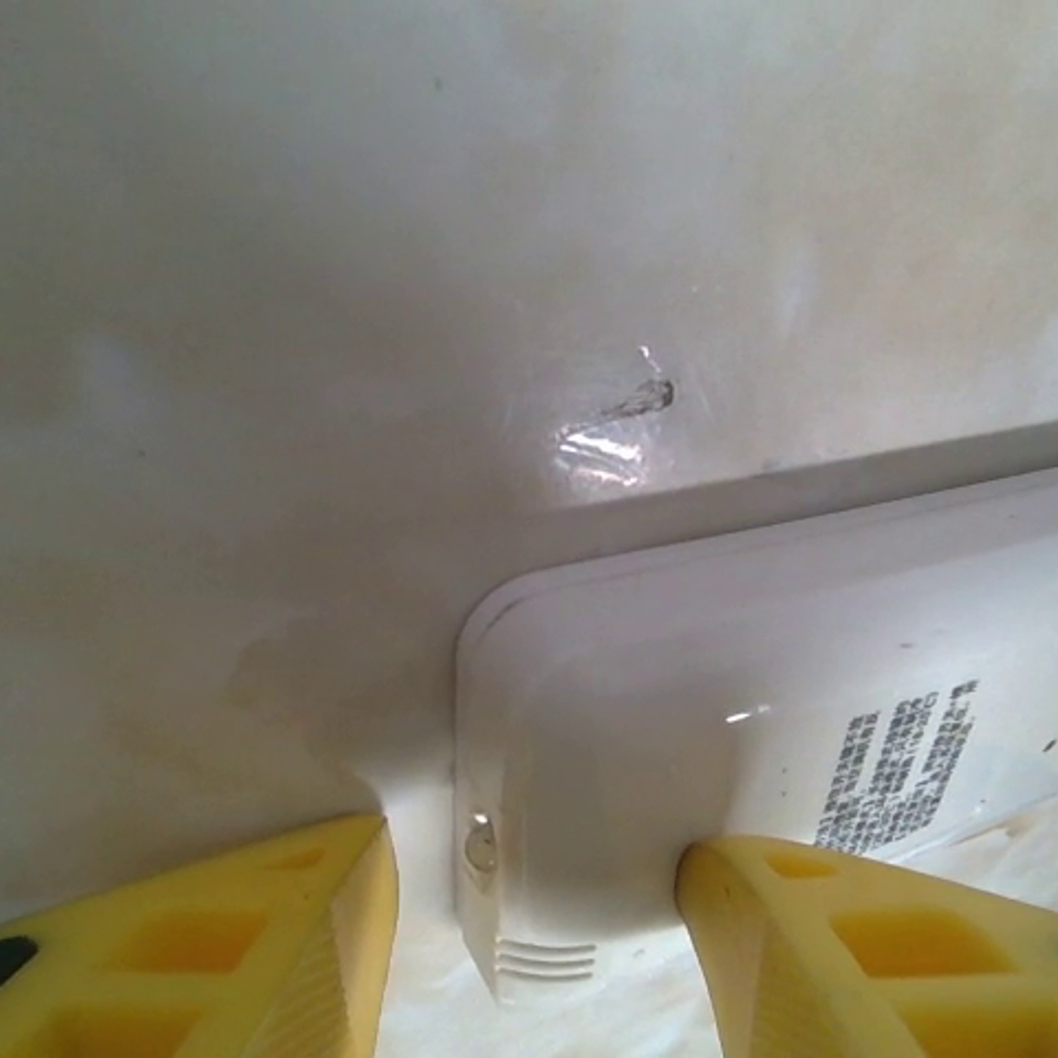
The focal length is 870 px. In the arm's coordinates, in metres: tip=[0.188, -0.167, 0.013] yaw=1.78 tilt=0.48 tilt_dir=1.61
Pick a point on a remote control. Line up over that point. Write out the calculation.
Remote control: pixel (801, 640)
Where the gripper would land: (550, 852)
Gap right in the picture ~ 0.021 m
Gap up in the picture ~ 0.028 m
Picture right, in the arm's axes = (cos(yaw), sin(yaw)) = (cos(1.78), sin(1.78)) = (-0.208, 0.978)
Picture up, in the arm's axes = (-sin(yaw), cos(yaw)) = (-0.978, -0.208)
Move = gap right * picture right + gap up * picture up = 0.021 * (-0.208, 0.978) + 0.028 * (-0.978, -0.208) = (-0.032, 0.015) m
Target = tip + move = (0.188, -0.167) + (-0.032, 0.015) = (0.156, -0.152) m
Length of the move = sqrt((-0.032)**2 + 0.015**2) = 0.035 m
Lined up before the move (within 0.02 m)? 0.035 >= 0.02, so no
